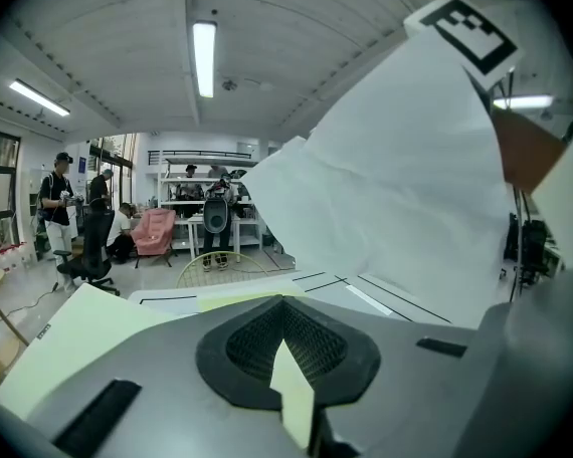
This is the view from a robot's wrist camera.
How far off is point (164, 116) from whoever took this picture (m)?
2.092 m.
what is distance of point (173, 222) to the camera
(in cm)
218.2 cm.
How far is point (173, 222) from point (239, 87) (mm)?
2447 mm.
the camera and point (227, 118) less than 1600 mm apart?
No.
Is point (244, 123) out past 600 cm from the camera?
No.
